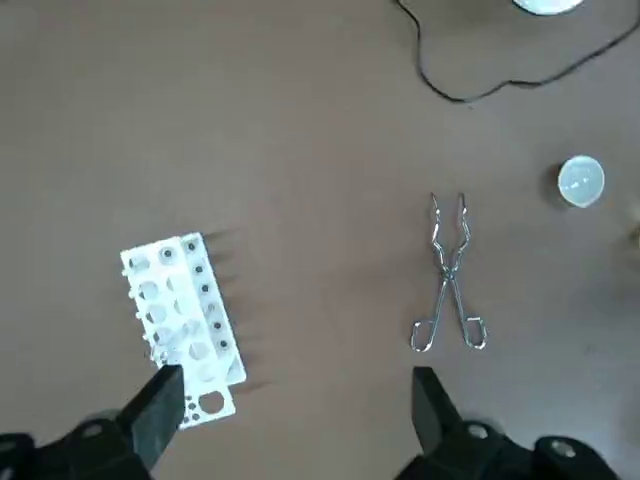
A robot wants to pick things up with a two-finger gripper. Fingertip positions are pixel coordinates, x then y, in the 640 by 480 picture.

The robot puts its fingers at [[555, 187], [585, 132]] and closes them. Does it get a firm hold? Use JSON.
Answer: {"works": false, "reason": "finger_hits_object"}

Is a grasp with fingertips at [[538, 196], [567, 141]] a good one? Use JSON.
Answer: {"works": false, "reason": "slips"}

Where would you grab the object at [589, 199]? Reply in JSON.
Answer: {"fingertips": [[573, 150], [574, 213]]}

